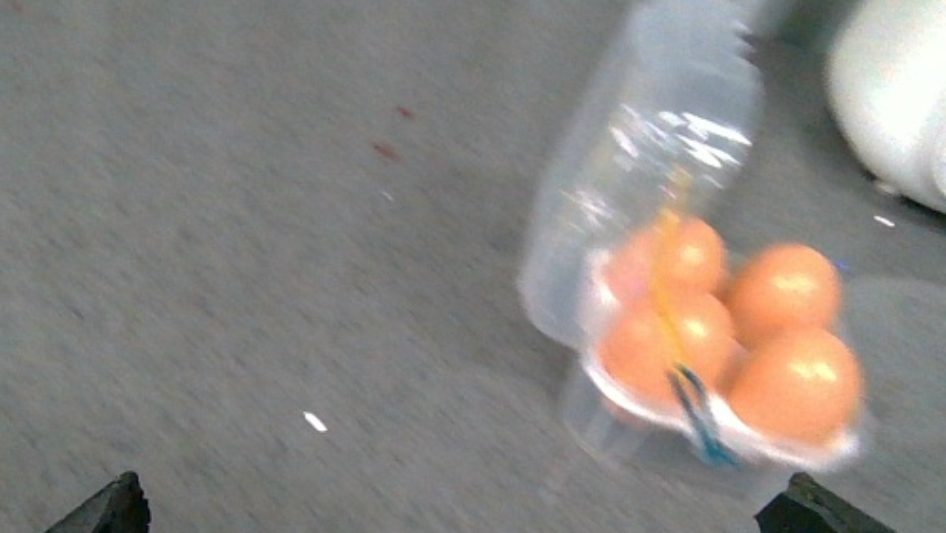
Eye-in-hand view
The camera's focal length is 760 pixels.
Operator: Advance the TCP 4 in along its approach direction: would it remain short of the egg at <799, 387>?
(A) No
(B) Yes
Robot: B
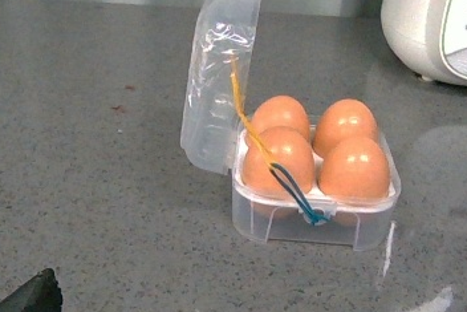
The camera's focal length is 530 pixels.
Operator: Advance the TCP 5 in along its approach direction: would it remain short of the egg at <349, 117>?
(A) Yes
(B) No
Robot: A
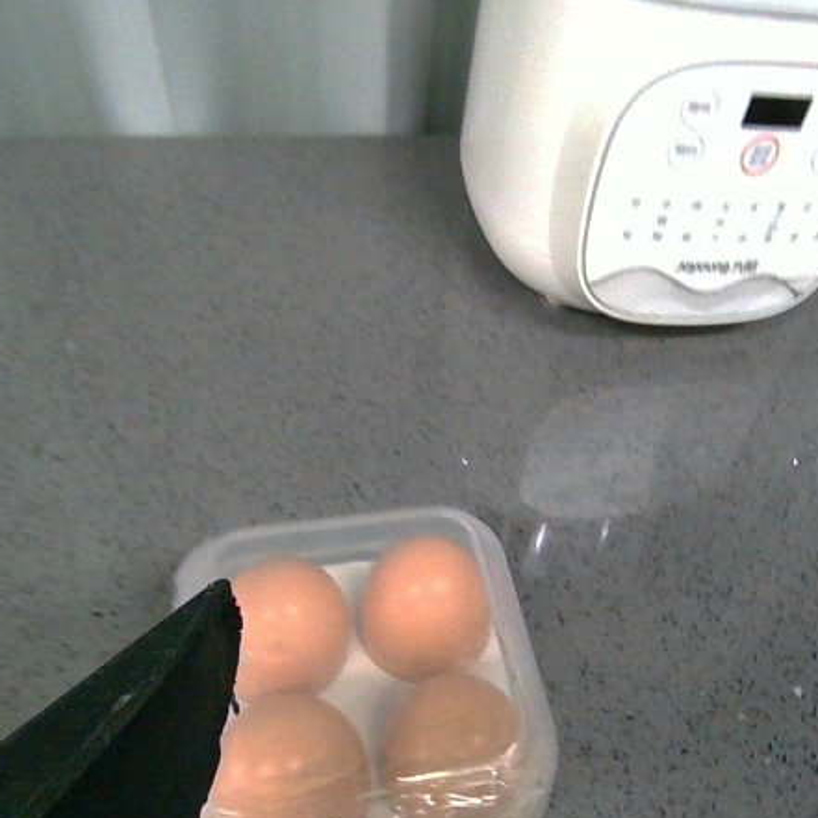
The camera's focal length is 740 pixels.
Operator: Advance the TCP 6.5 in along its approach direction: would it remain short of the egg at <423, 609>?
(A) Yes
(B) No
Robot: B
